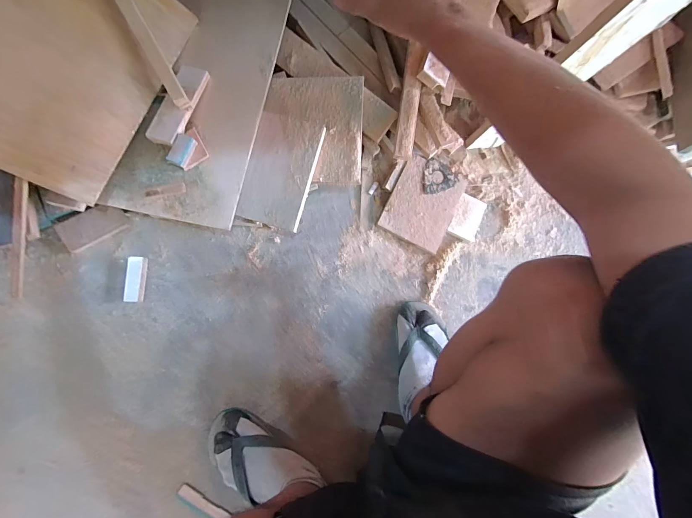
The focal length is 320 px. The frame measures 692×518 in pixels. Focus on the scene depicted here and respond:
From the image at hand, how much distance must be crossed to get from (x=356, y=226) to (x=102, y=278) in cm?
48.9

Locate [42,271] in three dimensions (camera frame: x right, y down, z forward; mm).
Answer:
(-546, 21, 568)

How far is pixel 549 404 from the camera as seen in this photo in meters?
0.233

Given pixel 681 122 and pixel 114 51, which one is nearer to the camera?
pixel 114 51

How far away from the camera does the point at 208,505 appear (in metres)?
0.578

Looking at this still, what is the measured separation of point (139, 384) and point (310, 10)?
2.564 ft

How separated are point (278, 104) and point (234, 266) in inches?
12.16

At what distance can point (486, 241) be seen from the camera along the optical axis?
68.2 cm

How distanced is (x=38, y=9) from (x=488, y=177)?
807 millimetres

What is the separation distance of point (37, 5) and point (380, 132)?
0.533m

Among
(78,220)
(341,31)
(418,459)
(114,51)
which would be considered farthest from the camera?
(341,31)

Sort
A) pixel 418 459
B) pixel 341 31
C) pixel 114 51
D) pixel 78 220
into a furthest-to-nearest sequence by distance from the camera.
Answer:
1. pixel 341 31
2. pixel 78 220
3. pixel 114 51
4. pixel 418 459

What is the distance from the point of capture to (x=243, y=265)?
615 mm

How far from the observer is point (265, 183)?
21.49 inches

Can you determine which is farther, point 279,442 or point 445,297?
point 445,297

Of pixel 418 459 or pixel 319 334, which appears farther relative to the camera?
pixel 319 334

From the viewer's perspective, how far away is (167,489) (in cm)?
57.2

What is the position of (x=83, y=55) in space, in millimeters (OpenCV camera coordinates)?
(-396, -309, 479)

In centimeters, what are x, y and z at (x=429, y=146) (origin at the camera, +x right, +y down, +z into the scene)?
(15.9, -21.3, 60.6)

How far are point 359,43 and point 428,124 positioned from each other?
0.225m

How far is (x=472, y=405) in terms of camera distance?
0.987ft

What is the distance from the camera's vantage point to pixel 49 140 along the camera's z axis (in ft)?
1.533

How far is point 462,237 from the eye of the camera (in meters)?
0.666
